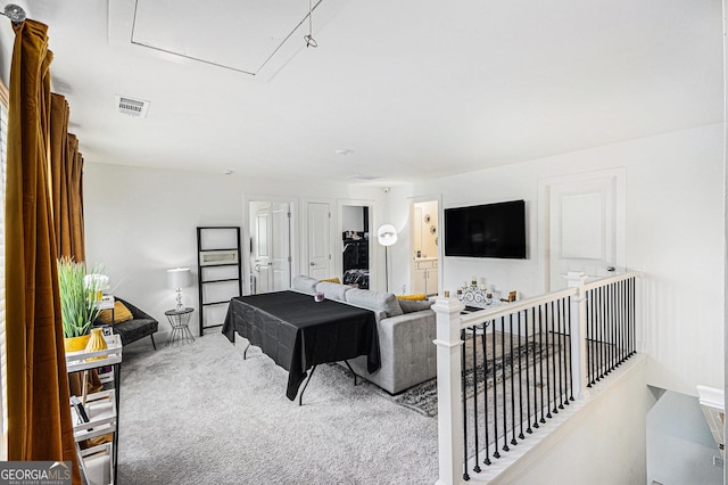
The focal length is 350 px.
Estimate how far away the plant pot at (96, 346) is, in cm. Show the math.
Endpoints: (95, 327), (95, 360)
Physical size ≈ 16.1 cm
Size in the image = 360 − 327 = 33 px
Distance = focal length × physical size ÷ size in the image = 350 × 16.1 ÷ 33 = 170.8 cm
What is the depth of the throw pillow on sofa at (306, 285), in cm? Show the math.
Endpoints: (292, 281), (315, 287)
Physical size ≈ 30.4 cm
Size in the image = √((315 − 292)² + (287 − 281)²) = 24 px
Distance = focal length × physical size ÷ size in the image = 350 × 30.4 ÷ 24 = 443.3 cm
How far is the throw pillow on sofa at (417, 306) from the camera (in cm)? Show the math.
Endpoints: (398, 302), (432, 303)
Physical size ≈ 32.8 cm
Size in the image = √((432 − 398)² + (303 − 302)²) = 34 px
Distance = focal length × physical size ÷ size in the image = 350 × 32.8 ÷ 34 = 337.6 cm
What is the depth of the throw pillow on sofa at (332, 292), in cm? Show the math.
Endpoints: (315, 286), (345, 293)
Physical size ≈ 33.9 cm
Size in the image = √((345 − 315)² + (293 − 286)²) = 31 px
Distance = focal length × physical size ÷ size in the image = 350 × 33.9 ÷ 31 = 382.7 cm
